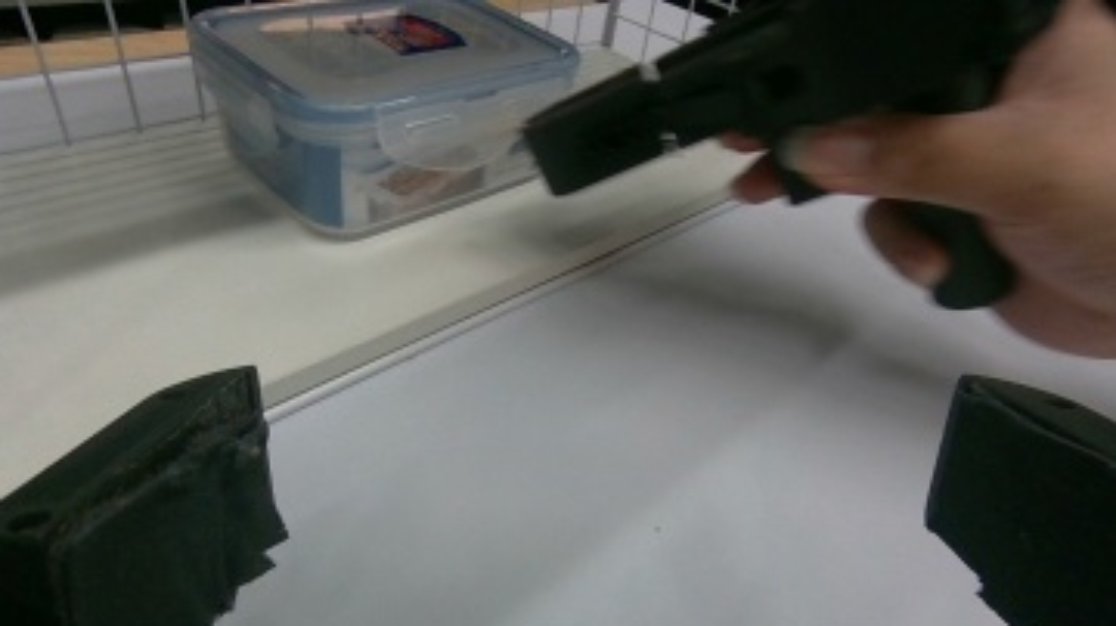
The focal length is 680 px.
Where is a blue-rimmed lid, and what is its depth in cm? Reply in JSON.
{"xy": [354, 54], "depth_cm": 22.9}
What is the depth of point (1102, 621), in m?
0.07
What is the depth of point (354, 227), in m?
0.24
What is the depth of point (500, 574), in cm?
17.1
